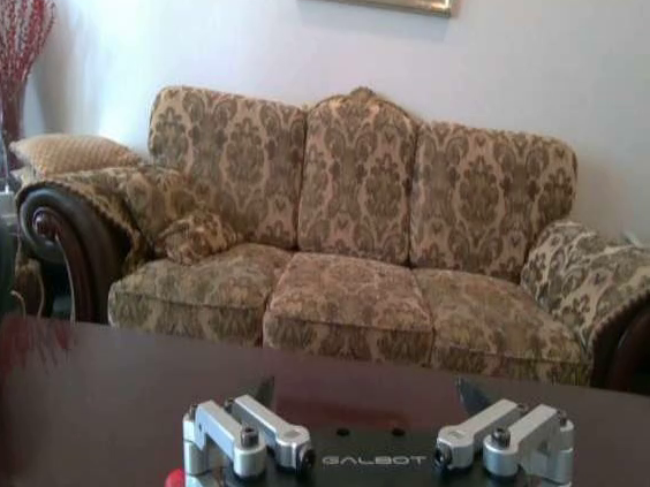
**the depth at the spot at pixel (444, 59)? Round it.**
6 ft

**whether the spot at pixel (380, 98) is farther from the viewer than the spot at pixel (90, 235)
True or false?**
True

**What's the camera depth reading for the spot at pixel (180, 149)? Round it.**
6 ft

